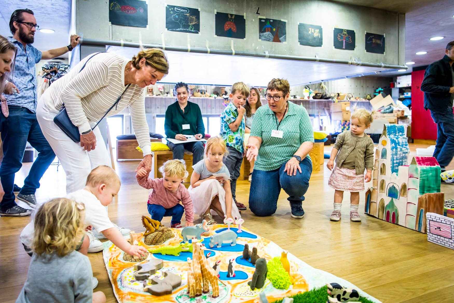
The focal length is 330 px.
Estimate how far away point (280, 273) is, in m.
1.451
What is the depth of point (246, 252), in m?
1.766
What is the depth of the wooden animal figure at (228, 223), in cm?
220.3
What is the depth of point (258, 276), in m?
1.409
